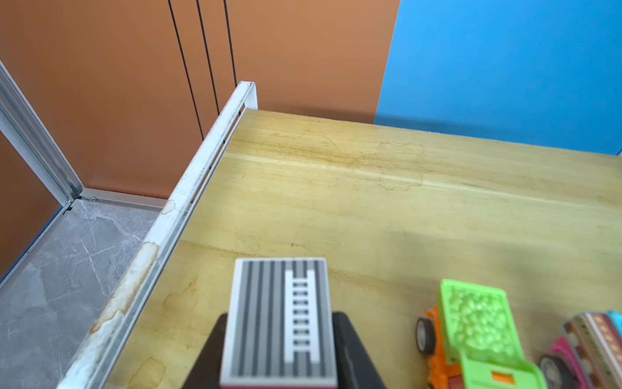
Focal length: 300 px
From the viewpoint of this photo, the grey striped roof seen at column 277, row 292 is 8.0 centimetres away.
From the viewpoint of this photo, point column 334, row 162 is 21.3 centimetres away.
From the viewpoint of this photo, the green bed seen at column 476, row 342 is 12.0 centimetres away.
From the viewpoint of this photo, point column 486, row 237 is 18.2 centimetres away.
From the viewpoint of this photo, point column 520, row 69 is 36.3 centimetres away.
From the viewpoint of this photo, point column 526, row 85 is 37.7 centimetres away.
